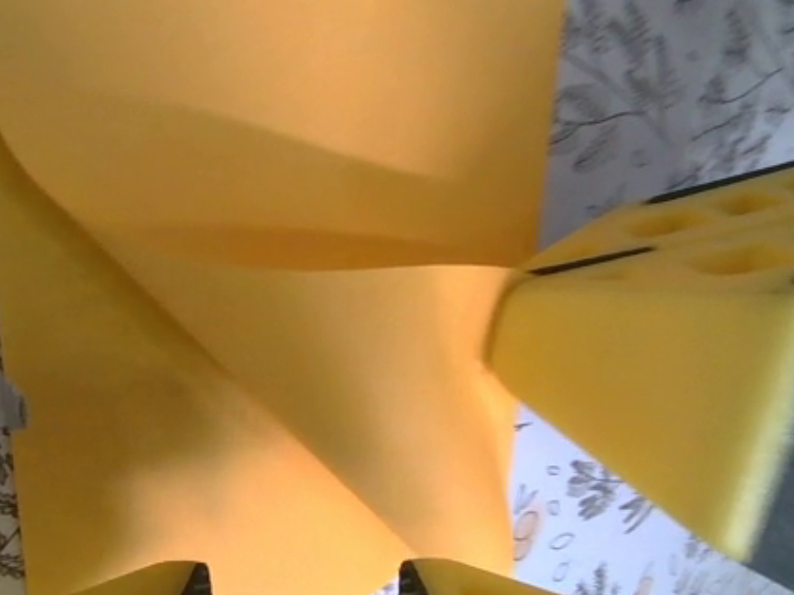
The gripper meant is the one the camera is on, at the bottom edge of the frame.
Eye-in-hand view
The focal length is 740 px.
Only counting the approach direction, the cloth at pixel <247, 149> is forward of the fingertip plane by 2.6 centimeters.
The alignment correction needed for the cloth at pixel <247, 149> in the tool frame is 0.8 centimeters left and 5.0 centimeters up.
